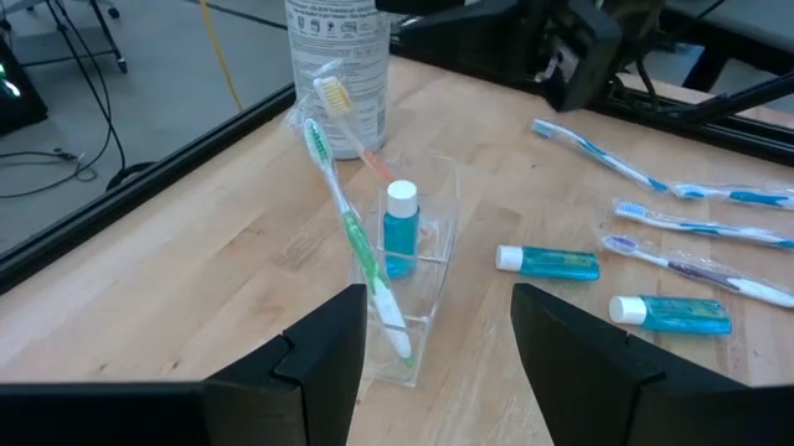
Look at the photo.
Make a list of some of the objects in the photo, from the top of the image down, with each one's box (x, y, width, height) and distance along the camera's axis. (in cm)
- white canister: [285, 0, 105, 160]; 37.7 cm
- green white toothbrush: [303, 119, 111, 248]; 27.6 cm
- clear acrylic holder: [362, 155, 98, 232]; 35.1 cm
- small blue bottle: [383, 180, 36, 99]; 30.9 cm
- blue white toothbrush: [671, 183, 123, 28]; 46.5 cm
- blue white toothbrush: [614, 201, 180, 48]; 43.2 cm
- purple white toothbrush: [602, 235, 192, 72]; 37.2 cm
- small blue bottle: [496, 245, 103, 36]; 36.4 cm
- small blue bottle: [609, 296, 123, 38]; 33.2 cm

